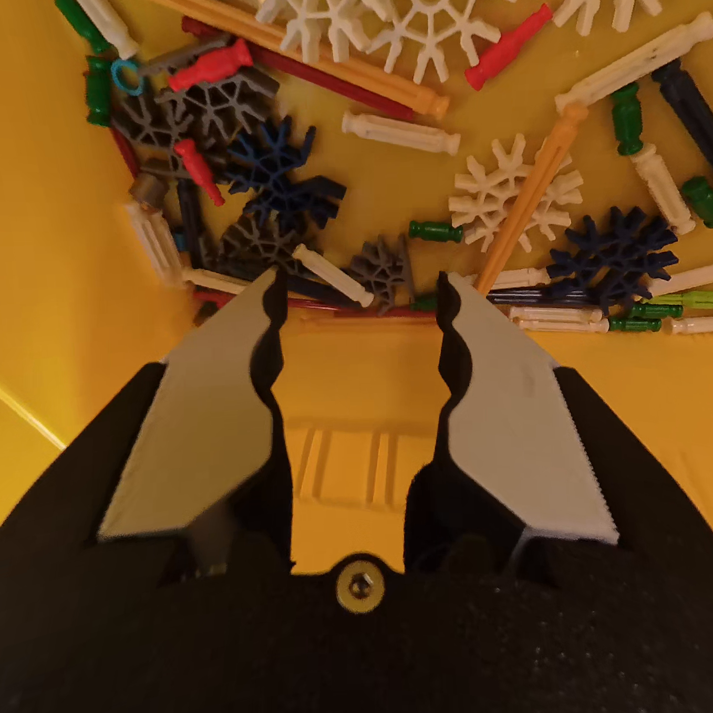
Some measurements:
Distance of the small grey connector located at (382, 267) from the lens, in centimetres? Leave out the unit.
14.8
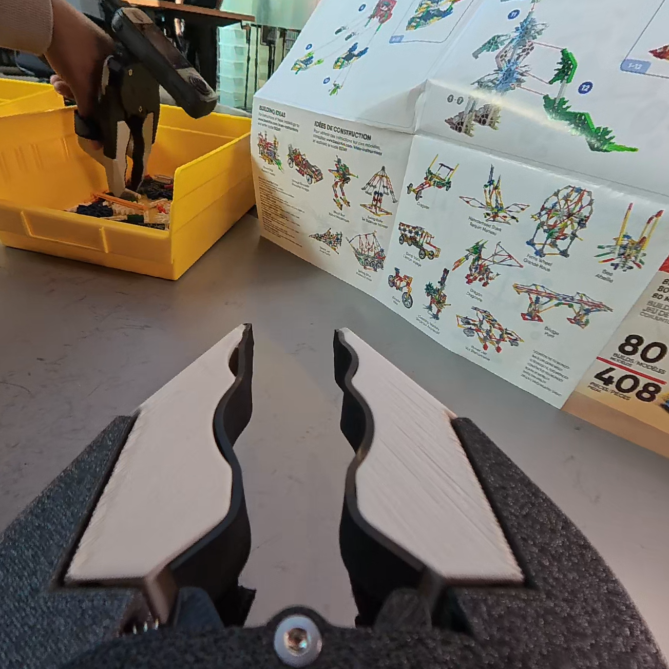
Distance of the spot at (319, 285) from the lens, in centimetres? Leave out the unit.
42.9
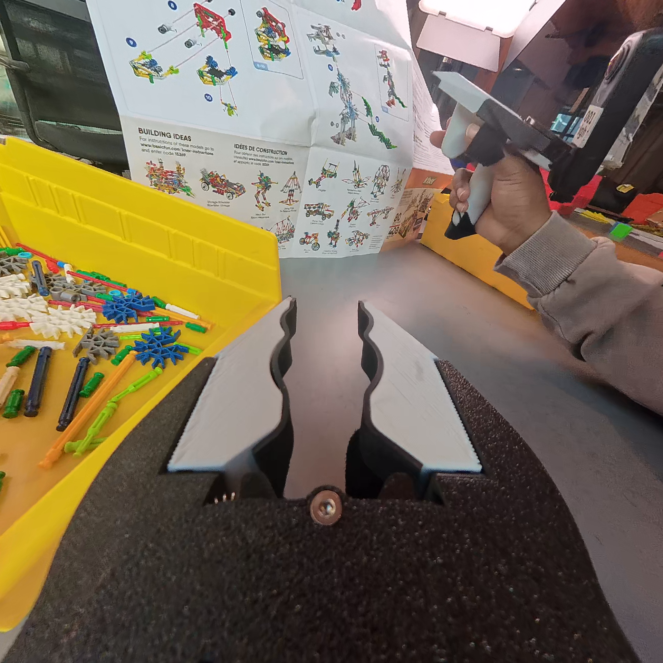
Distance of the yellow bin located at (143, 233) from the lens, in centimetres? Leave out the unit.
23.7
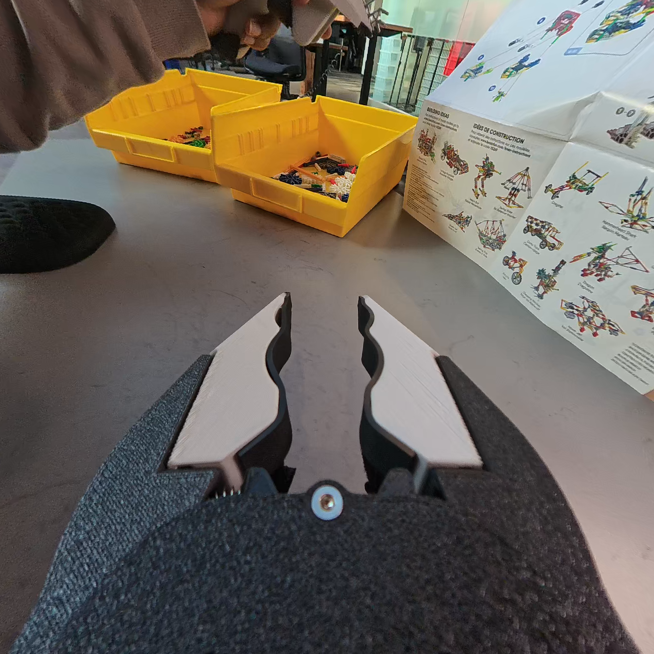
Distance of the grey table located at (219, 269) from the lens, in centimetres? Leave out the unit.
30.3
